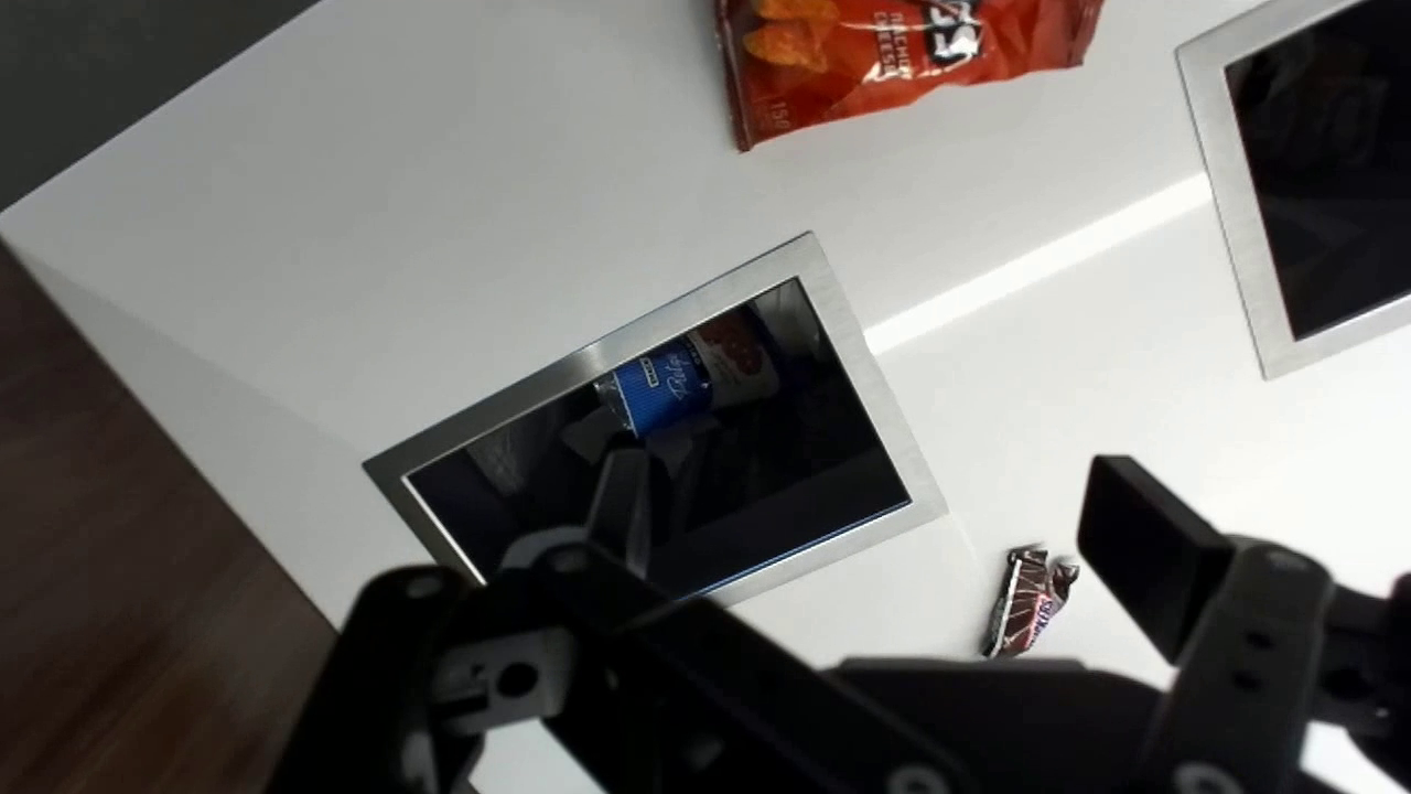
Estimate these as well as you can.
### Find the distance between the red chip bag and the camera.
34.5 centimeters from the camera.

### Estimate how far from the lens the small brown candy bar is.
Roughly 48.5 centimeters from the viewpoint.

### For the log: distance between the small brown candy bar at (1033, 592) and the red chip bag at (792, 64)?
About 33.4 centimeters.

